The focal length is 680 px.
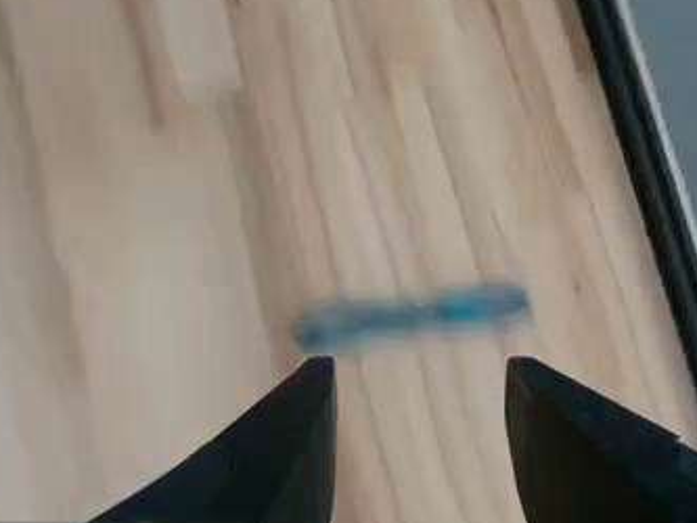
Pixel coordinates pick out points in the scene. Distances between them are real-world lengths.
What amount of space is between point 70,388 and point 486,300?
0.266 metres

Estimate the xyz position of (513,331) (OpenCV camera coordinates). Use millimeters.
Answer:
(111, 47, 452)

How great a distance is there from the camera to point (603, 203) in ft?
1.564

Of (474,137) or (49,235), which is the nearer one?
(49,235)

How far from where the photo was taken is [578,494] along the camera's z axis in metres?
0.078

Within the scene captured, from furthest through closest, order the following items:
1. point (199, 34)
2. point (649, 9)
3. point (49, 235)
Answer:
1. point (649, 9)
2. point (199, 34)
3. point (49, 235)

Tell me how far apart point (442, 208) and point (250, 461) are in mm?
398

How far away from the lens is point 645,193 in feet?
1.564

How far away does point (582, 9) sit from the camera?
492 mm

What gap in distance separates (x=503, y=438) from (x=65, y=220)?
30.8cm

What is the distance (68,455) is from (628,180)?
412mm

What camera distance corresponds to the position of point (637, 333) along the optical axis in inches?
18.41

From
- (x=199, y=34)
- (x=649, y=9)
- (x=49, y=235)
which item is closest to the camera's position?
(x=49, y=235)

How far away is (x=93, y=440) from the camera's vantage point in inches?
15.75

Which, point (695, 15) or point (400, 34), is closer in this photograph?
point (400, 34)

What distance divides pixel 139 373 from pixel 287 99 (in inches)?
7.79

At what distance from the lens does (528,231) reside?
1.524 ft

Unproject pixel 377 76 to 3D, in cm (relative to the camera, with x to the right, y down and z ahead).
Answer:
(2.0, -12.6, 46.2)

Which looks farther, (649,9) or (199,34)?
(649,9)

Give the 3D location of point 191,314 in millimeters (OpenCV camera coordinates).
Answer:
(-96, 33, 420)

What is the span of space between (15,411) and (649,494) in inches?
15.91

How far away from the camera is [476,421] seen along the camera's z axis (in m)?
0.440

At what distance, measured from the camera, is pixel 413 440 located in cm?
43.1
